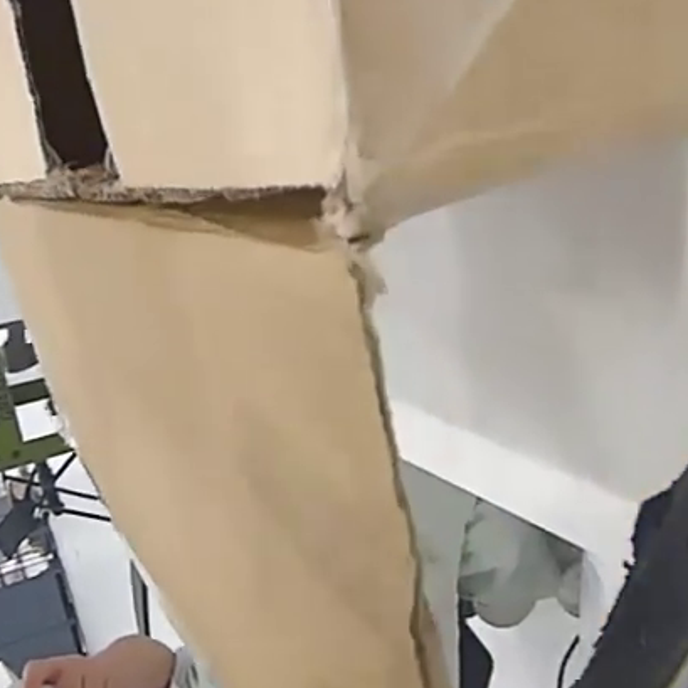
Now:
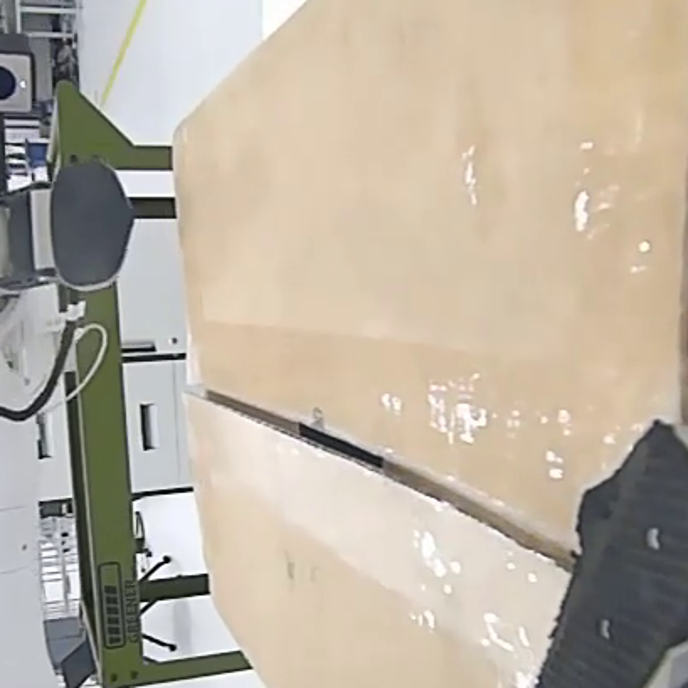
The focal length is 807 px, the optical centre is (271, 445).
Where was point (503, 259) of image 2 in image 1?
out of view
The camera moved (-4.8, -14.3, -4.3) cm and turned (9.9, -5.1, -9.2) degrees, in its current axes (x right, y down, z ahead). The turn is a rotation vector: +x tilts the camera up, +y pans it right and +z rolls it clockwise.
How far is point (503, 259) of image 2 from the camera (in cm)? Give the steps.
Match in image 1: out of view, so can't triangulate
Estimated depth: about 13.7 cm
